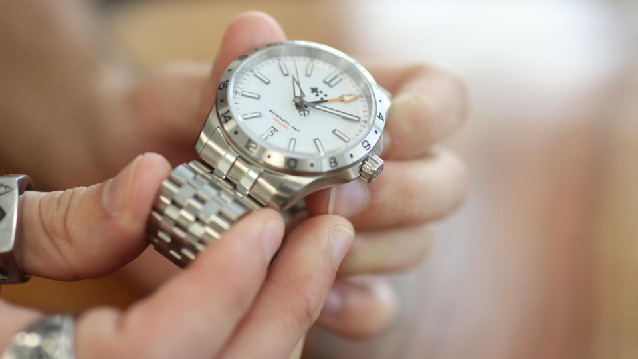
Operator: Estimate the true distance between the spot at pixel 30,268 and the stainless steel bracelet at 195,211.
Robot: 3.8 cm.
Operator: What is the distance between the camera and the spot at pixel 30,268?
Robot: 15.3 cm.
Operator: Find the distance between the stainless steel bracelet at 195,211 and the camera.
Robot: 15.5 cm.
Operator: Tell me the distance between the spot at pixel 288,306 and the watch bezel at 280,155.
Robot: 3.6 cm.
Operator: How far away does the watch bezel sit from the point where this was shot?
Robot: 16.3 cm.
